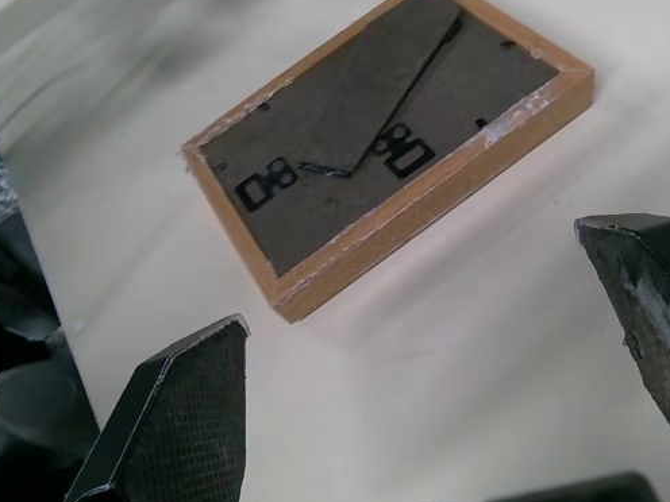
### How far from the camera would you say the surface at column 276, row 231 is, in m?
0.216 meters

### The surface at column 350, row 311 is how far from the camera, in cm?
20.8 centimeters

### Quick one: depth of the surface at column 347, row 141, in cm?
22.0 centimeters

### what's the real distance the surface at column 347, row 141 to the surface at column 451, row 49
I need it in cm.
6.7 centimeters

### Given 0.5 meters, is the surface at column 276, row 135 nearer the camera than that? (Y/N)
Y

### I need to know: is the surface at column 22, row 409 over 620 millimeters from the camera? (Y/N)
N

